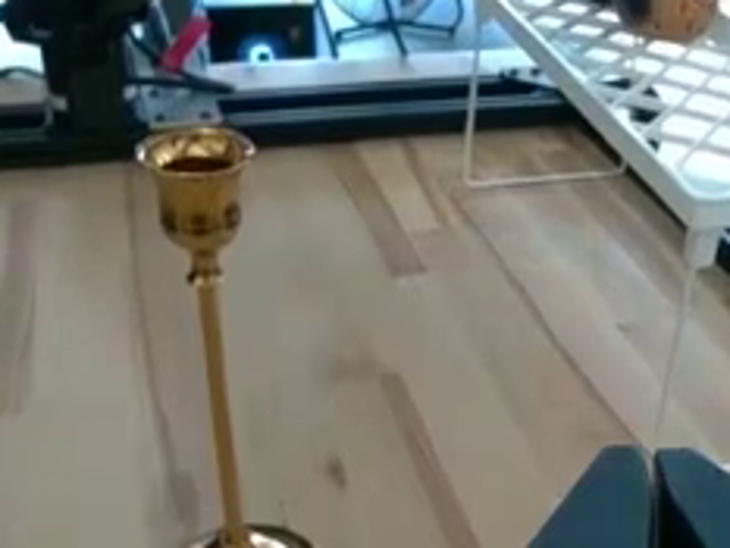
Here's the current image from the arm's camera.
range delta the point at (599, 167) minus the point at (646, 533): 68 cm
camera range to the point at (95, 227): 69 cm
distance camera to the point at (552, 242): 67 cm
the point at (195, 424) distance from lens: 51 cm
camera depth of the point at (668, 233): 67 cm
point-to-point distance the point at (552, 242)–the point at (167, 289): 24 cm
